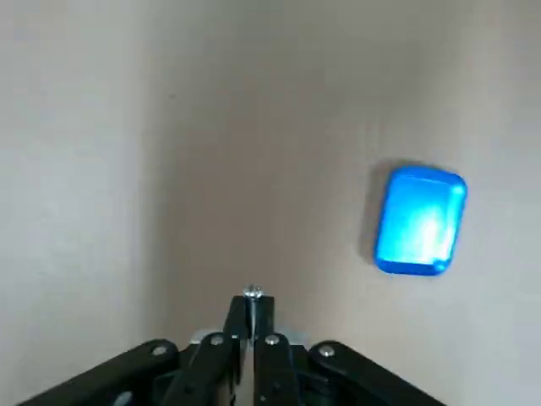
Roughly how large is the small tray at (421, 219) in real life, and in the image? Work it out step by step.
True span ≈ 11.0 cm
Edges: (409, 274), (431, 167)
Span in the image = √((431 − 409)² + (274 − 167)²) = 109 px
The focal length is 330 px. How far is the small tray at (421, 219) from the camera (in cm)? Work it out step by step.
Distance = focal length × true span / span in the image = 330 × 11.0 / 109 = 33.3 cm
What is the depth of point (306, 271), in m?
0.329
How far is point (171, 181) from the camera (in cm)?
29.0
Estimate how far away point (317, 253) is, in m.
0.328
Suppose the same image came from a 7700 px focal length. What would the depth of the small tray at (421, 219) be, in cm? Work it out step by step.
Distance = focal length × true span / span in the image = 7700 × 11.0 / 109 = 777.1 cm
